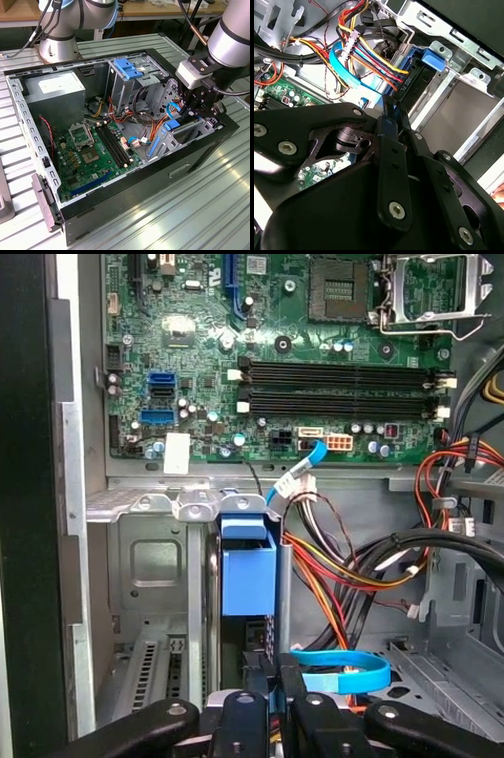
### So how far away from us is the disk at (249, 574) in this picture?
The camera is 6.3 inches from the disk at (249, 574).

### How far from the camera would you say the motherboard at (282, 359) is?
Roughly 11.4 inches from the viewpoint.

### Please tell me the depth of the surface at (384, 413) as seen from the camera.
I'd say 11.8 inches.

